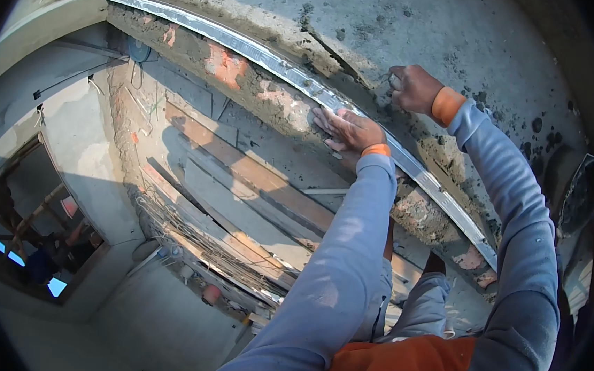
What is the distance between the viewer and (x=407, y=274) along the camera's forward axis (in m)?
1.196

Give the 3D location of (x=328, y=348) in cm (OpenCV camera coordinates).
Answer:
(3.2, 17.0, 17.3)

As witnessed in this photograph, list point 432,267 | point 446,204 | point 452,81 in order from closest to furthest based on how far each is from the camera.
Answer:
point 452,81, point 446,204, point 432,267

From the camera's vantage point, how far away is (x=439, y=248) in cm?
50.7

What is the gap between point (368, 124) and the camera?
1.190 feet

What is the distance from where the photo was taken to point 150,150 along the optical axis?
67.60 inches

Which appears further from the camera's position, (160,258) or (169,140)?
(160,258)

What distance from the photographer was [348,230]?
0.895 feet

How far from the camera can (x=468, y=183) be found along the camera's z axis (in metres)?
0.440

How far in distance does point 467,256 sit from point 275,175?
3.164 feet

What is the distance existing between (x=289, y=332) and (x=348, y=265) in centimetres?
10.6

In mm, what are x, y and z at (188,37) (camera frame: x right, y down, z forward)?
(-293, -395, 418)

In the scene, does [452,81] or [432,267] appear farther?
[432,267]

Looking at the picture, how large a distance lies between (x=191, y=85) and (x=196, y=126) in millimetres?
255

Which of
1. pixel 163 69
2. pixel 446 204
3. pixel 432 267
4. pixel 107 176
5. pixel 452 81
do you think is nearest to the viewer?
pixel 452 81

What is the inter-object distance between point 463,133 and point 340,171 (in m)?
0.303

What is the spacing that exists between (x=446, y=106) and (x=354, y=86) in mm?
247

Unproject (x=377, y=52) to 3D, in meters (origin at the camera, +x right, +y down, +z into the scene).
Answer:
(0.175, -0.288, 0.375)

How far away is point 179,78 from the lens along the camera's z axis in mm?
968

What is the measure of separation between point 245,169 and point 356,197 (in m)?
0.968

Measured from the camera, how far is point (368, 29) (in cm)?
34.9

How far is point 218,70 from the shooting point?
18.06 inches

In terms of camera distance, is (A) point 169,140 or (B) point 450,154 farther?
(A) point 169,140
